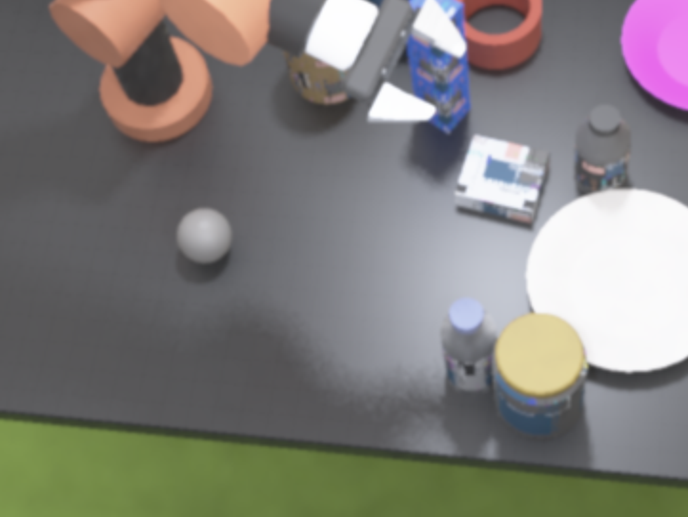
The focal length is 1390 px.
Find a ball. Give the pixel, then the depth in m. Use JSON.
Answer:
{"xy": [204, 235], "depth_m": 1.430}

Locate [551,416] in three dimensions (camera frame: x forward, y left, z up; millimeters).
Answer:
(1286, -191, -145)

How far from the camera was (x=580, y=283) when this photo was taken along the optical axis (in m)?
1.411

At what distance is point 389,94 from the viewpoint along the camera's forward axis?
3.611 feet

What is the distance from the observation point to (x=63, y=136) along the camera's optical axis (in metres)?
1.566

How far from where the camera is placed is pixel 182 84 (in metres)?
1.535

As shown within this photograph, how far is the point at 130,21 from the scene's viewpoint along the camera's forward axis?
4.495 feet

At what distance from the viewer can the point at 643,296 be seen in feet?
4.581

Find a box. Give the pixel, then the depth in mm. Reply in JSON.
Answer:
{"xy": [502, 178], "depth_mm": 1446}

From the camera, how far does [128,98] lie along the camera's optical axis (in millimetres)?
1529

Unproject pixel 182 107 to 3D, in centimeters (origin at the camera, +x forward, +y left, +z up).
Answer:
(152.2, 17.8, 16.5)

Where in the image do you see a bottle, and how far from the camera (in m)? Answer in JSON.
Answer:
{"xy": [469, 348], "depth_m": 1.279}

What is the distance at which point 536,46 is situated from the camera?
1.540m
